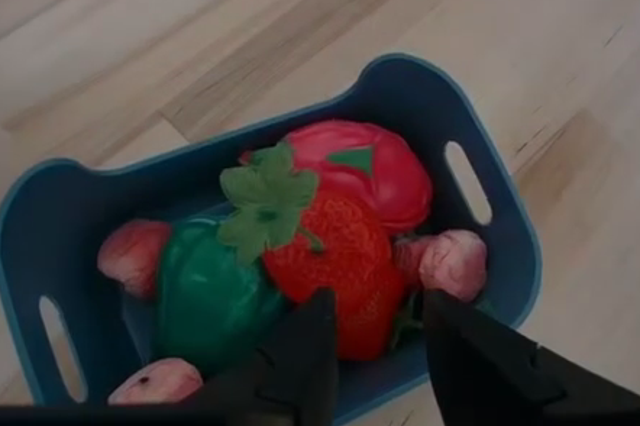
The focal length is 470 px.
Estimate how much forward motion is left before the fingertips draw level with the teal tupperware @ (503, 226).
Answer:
~61 millimetres.
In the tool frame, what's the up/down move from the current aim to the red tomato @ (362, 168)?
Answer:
Up by 21 millimetres.
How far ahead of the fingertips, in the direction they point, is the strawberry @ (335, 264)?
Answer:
~39 millimetres.
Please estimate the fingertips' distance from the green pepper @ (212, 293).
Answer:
~65 millimetres.
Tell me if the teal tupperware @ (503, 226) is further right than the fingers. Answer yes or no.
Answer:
Yes.
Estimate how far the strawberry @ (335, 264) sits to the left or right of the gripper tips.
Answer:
Left by 11 millimetres.
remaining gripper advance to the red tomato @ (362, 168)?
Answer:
~63 millimetres.
